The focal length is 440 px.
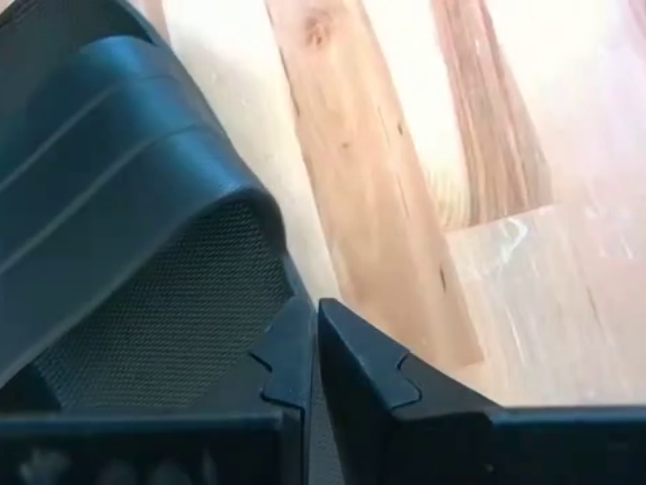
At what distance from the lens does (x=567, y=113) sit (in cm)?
17.9

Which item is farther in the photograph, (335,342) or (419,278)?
(419,278)

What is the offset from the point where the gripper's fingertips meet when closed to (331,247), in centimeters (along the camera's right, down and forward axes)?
(0.3, -1.7, 7.1)

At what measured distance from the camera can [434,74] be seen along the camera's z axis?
18.7cm

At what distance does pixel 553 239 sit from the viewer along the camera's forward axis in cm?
17.3

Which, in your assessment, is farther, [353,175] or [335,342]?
[353,175]

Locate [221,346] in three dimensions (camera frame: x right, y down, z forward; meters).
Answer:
(-0.036, 0.037, 0.153)

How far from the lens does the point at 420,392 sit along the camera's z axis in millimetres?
64

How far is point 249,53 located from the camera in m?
0.197

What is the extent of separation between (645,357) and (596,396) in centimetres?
2.2

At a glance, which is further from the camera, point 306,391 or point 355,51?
point 355,51

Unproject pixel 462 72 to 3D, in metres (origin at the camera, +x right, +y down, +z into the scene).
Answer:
(0.057, -0.070, 0.186)

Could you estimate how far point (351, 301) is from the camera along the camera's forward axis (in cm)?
17.7

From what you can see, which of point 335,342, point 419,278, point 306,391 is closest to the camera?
point 306,391

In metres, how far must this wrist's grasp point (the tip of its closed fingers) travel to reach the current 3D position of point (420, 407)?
0.051

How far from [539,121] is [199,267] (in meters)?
0.143

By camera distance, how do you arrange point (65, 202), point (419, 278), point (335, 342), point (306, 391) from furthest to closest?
1. point (419, 278)
2. point (65, 202)
3. point (335, 342)
4. point (306, 391)

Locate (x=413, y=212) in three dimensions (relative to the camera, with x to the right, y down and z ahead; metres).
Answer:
(0.036, -0.012, 0.180)

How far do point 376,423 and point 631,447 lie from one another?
0.036 metres

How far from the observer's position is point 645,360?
165 mm

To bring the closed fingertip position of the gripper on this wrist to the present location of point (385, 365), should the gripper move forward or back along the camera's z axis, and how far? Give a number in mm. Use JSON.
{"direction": "back", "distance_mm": 38}

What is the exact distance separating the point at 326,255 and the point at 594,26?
140 millimetres

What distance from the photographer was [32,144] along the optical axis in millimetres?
147

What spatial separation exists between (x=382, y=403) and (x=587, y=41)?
0.184 m

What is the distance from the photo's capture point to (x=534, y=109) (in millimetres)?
181

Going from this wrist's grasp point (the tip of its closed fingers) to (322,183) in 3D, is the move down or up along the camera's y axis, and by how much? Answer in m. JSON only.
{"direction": "up", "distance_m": 0.043}

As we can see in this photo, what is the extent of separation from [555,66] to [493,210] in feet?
0.209
